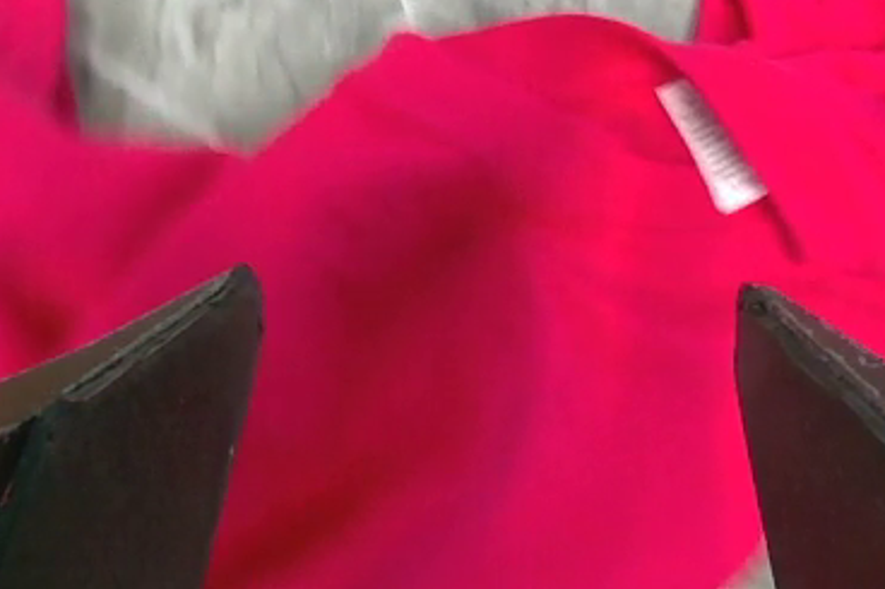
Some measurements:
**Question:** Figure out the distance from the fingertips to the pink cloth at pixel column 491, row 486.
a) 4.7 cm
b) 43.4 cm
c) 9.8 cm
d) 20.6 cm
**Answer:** c

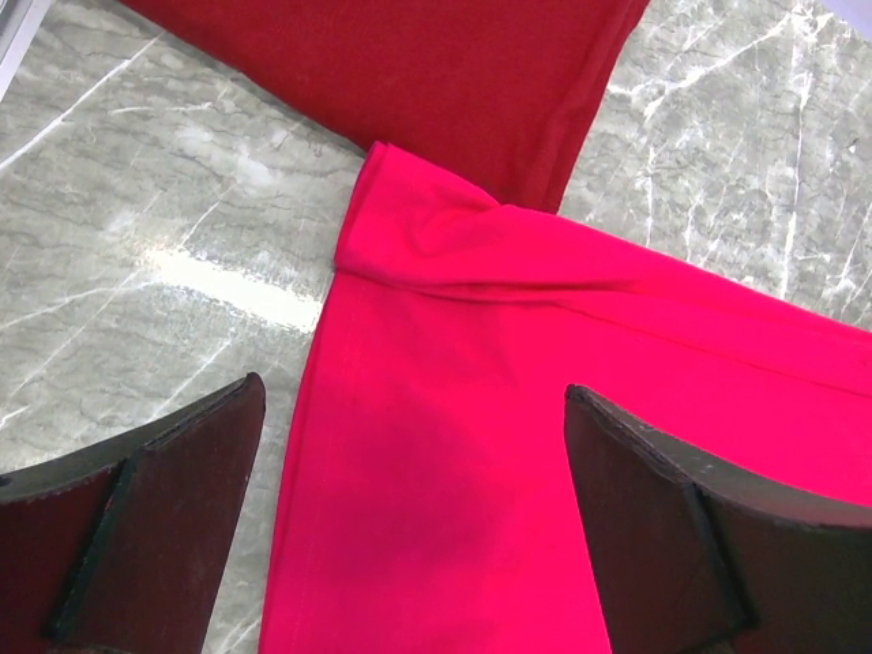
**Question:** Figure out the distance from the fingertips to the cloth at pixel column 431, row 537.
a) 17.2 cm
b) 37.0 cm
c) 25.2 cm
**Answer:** a

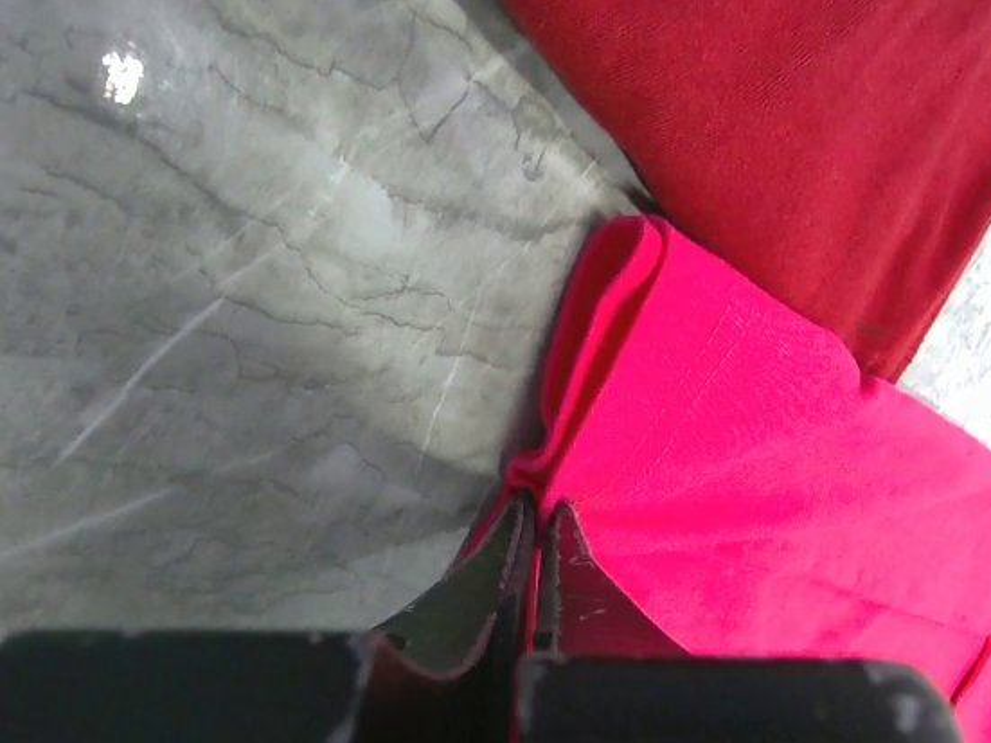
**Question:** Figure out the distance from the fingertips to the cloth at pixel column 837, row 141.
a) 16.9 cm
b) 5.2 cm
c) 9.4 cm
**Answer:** c

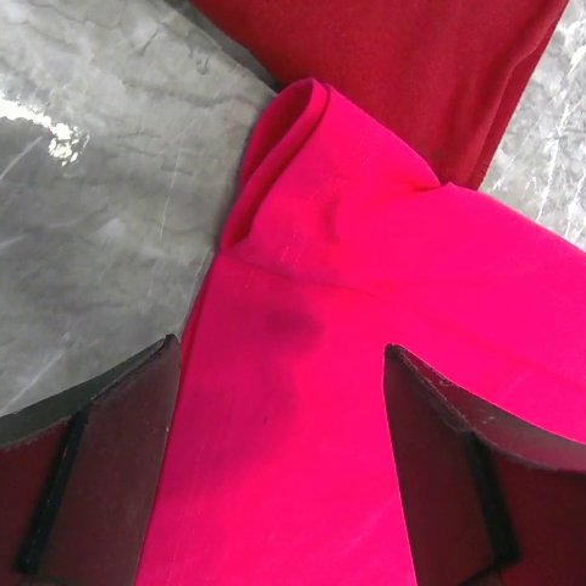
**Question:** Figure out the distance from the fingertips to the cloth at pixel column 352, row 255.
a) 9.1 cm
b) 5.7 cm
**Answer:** b

